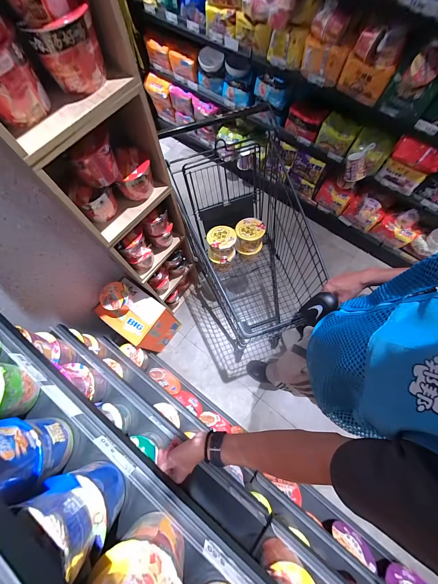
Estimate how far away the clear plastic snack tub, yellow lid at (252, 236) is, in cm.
107.0
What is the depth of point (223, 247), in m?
1.005
